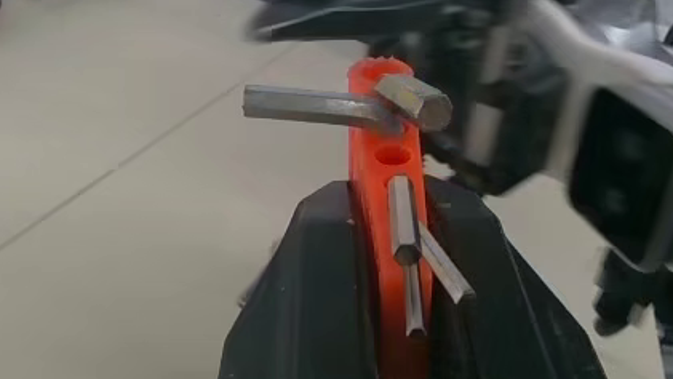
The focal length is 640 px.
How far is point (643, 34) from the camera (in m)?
0.227
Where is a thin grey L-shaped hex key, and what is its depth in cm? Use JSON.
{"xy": [306, 101], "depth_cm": 9.2}
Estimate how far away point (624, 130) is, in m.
0.165
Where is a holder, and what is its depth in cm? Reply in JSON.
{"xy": [384, 208], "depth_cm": 7.8}
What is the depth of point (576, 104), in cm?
18.0
